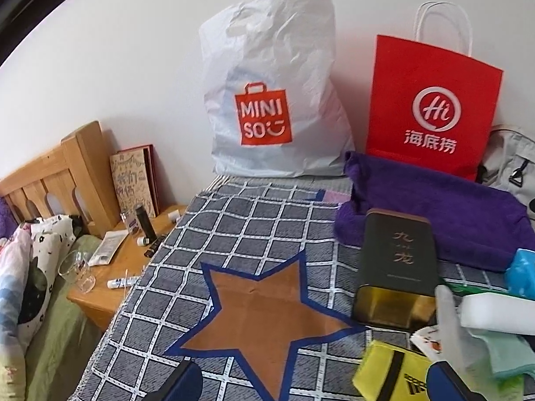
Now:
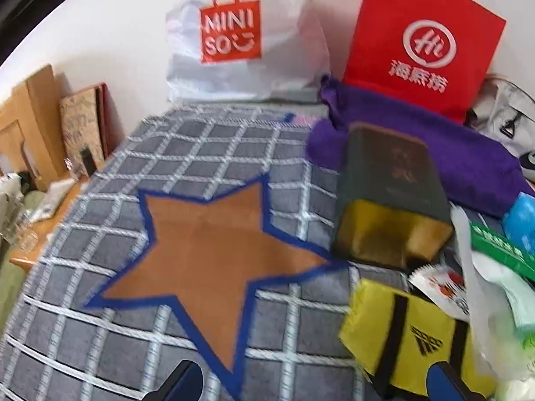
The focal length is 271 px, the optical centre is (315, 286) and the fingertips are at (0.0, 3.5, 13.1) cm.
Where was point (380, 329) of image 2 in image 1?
[380, 375]
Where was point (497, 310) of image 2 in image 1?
[475, 361]
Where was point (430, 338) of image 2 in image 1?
[419, 381]
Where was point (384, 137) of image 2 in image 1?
[392, 220]
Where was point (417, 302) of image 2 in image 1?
[411, 356]
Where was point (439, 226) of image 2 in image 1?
[430, 298]
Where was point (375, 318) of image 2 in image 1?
[377, 368]
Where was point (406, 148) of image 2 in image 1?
[409, 230]
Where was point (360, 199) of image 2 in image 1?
[366, 285]
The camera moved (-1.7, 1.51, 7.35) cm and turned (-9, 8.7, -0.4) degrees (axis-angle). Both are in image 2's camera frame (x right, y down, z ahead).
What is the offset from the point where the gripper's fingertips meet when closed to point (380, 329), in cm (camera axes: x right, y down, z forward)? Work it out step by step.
Same point in image 1: (380, 375)
Lens distortion: small
Without the rotation = (380, 375) rotated by (9, -8.7, 0.4) degrees = (336, 329)
Parallax in x = 336 - 380 = -44 px
Pixels from centre = 336 - 315 = 21 px
Depth = (focal length · move right - pixels from centre · move ahead) / parallax = (271 · (-1.7) - 21 · 7.35) / (-44) = (-460.7 - 154.35) / (-44) = -615.05 / (-44) = 14.0 cm
Right of the camera ≈ 3.5 cm
Down from the camera ≈ 2.3 cm
From the fingertips = (right, down, depth) - fingertips = (3.5, 2.3, 14.0) - (0.0, 3.5, 13.1) = (3.5, -1.2, 0.9) cm
Would the fingertips close on that exact spot? maybe
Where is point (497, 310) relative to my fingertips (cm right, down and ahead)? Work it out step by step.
Same point in image 1: (475, 361)
Lens distortion: large, but it mostly cancels out here
Without the rotation = (475, 361) rotated by (9, -8.7, 0.4) degrees = (420, 314)
Parallax in x = 420 - 497 = -77 px
Pixels from centre = 420 - 315 = 105 px
Depth = (focal length · move right - pixels from centre · move ahead) / parallax = (271 · (-1.7) - 105 · 7.35) / (-77) = (-460.7 - 771.75) / (-77) = -1232.45 / (-77) = 16.0 cm
Right of the camera ≈ 12.9 cm
Down from the camera ≈ 1.7 cm
From the fingertips = (right, down, depth) - fingertips = (12.9, 1.7, 16.0) - (0.0, 3.5, 13.1) = (12.9, -1.8, 2.9) cm
Would the fingertips close on that exact spot? no
